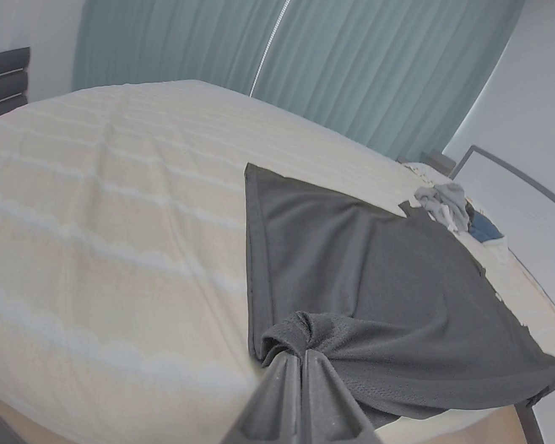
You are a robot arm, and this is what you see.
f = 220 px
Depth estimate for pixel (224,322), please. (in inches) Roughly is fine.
6 inches
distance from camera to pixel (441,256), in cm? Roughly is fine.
35 centimeters
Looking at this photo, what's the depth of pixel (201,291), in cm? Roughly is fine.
16 centimeters
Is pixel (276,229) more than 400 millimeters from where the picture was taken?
nope
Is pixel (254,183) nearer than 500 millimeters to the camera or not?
yep
